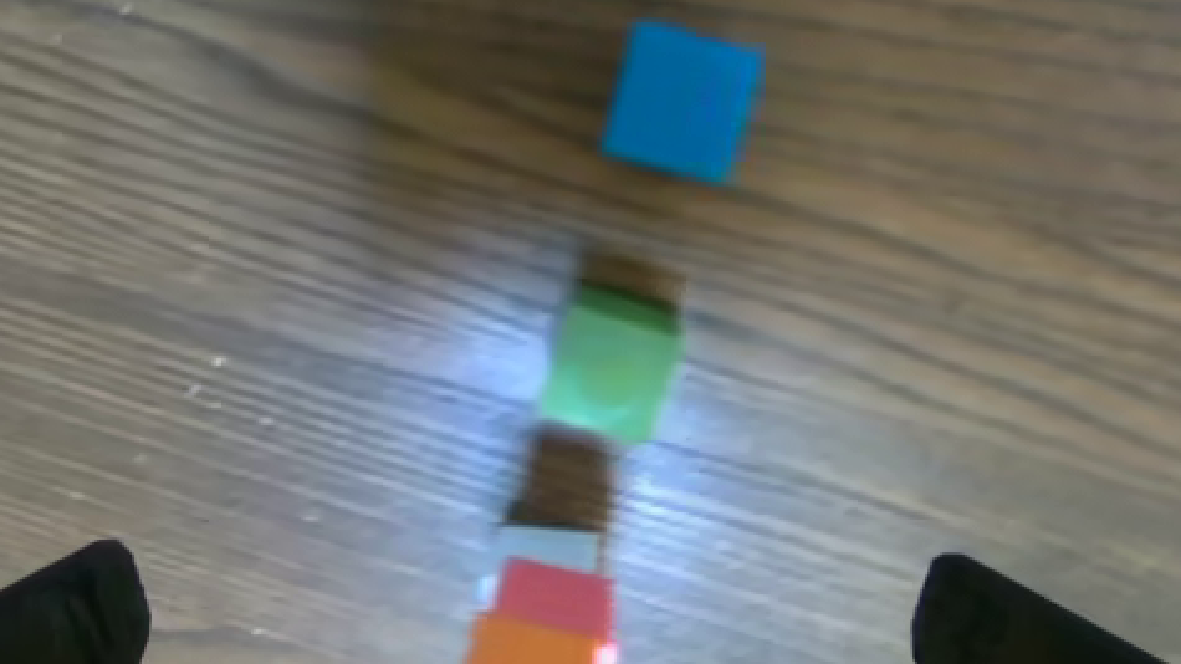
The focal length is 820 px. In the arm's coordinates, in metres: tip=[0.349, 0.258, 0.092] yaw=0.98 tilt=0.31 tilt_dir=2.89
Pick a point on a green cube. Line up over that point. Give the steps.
Green cube: at (617, 341)
Where the gripper would land: (568, 407)
Gap right in the picture ~ 0.009 m
Gap up in the picture ~ 0.015 m
Picture right, in the arm's axes = (cos(yaw), sin(yaw)) = (cos(0.98), sin(0.98)) = (0.557, 0.830)
Picture up, in the arm's axes = (-sin(yaw), cos(yaw)) = (-0.830, 0.557)
Move = gap right * picture right + gap up * picture up = 0.009 * (0.557, 0.830) + 0.015 * (-0.830, 0.557) = (-0.007, 0.016) m
Goal = tip + move = (0.349, 0.258) + (-0.007, 0.016) = (0.342, 0.274) m
Length of the move = sqrt((-0.007)**2 + 0.016**2) = 0.017 m
Lined up before moving (within 0.02 m)? 0.017 < 0.02, so yes
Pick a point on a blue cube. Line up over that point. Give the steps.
Blue cube: at (689, 73)
Where the gripper would land: (568, 407)
Gap right in the picture ~ 0.021 m
Gap up in the picture ~ 0.069 m
Picture right, in the arm's axes = (cos(yaw), sin(yaw)) = (cos(0.98), sin(0.98)) = (0.557, 0.830)
Picture up, in the arm's axes = (-sin(yaw), cos(yaw)) = (-0.830, 0.557)
Move = gap right * picture right + gap up * picture up = 0.021 * (0.557, 0.830) + 0.069 * (-0.830, 0.557) = (-0.046, 0.056) m
Goal = tip + move = (0.349, 0.258) + (-0.046, 0.056) = (0.303, 0.314) m
Length of the move = sqrt((-0.046)**2 + 0.056**2) = 0.072 m
Lined up before moving (within 0.02 m)? 0.072 >= 0.02, so no
